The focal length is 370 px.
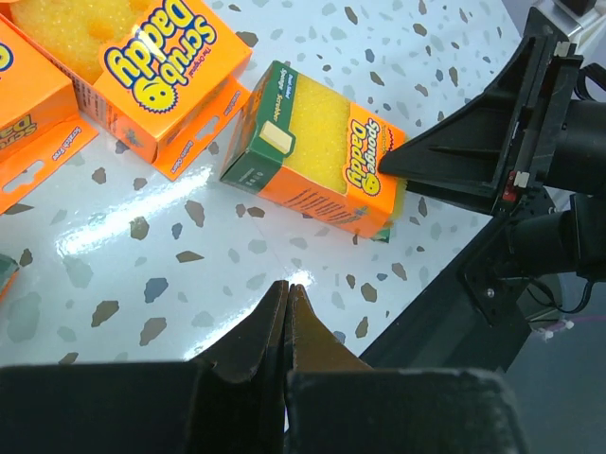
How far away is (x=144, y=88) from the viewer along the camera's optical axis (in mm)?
223

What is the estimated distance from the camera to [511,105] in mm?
229

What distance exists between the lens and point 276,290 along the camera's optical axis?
131 millimetres

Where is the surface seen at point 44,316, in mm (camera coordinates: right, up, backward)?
(-154, -50, -213)

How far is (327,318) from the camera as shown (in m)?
0.298

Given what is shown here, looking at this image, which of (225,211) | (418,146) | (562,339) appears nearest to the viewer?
(418,146)

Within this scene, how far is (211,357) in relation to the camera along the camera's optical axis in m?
0.076

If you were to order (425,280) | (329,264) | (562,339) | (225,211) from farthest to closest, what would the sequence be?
1. (562,339)
2. (425,280)
3. (329,264)
4. (225,211)

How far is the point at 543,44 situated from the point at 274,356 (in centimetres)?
24.6

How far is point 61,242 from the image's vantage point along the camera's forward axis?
0.223 meters

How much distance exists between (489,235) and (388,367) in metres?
0.191

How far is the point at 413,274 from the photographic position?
0.348m

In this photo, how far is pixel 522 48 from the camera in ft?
0.734

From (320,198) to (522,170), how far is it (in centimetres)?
12.5

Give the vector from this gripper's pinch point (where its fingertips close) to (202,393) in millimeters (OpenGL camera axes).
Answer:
(-2, 8, 112)

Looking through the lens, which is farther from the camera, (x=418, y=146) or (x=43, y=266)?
(x=418, y=146)

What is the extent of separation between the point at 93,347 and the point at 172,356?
4.7 cm

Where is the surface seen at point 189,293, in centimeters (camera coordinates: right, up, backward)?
(-8.2, -4.4, -25.3)

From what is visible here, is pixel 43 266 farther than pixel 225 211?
No

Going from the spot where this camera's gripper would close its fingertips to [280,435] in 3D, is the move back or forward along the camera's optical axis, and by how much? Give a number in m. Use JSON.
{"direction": "back", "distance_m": 0.091}

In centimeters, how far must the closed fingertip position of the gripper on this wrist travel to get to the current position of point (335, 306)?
16.3

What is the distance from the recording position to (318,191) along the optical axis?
24.8 cm

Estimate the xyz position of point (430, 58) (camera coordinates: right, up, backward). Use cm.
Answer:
(14.0, 19.9, -42.3)

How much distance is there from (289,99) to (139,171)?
0.372ft

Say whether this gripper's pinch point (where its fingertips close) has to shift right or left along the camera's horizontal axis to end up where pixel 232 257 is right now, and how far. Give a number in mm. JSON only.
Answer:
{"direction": "left", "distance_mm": 48}

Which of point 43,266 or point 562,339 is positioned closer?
point 43,266

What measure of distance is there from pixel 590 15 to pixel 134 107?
0.957ft
